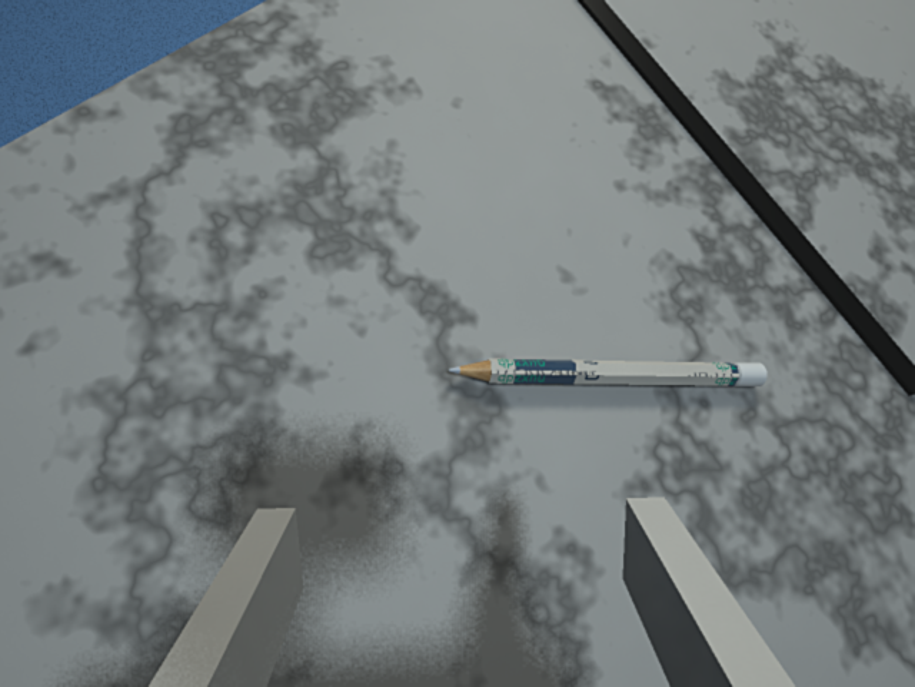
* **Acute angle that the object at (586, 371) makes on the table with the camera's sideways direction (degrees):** 2°
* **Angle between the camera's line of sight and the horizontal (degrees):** 68°
